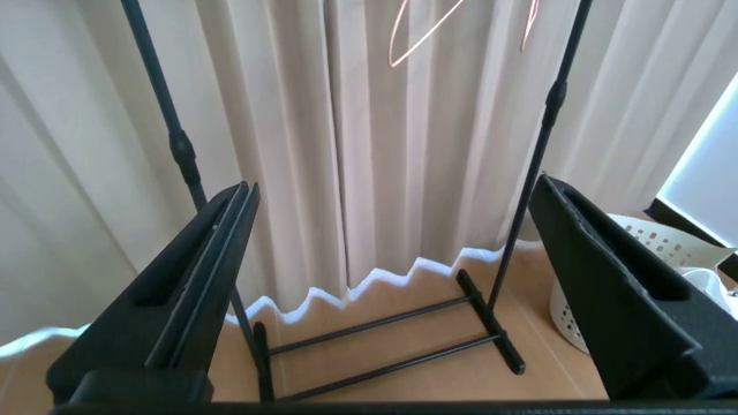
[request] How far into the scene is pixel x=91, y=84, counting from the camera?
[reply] approximately 792 millimeters
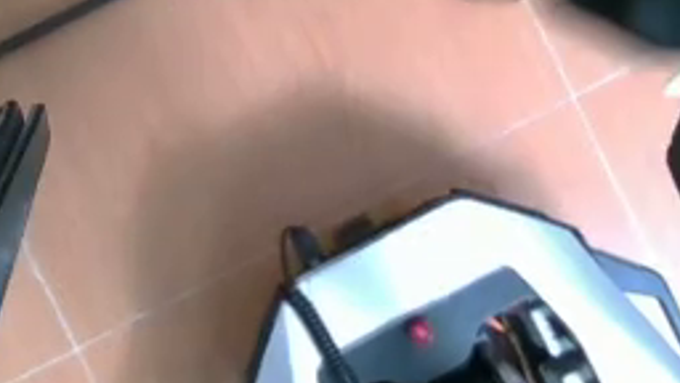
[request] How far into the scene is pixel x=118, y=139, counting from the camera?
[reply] approximately 1258 millimeters
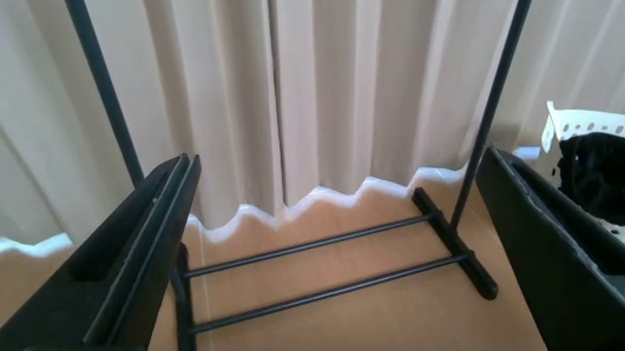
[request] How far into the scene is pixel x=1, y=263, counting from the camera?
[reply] approximately 1093 millimeters
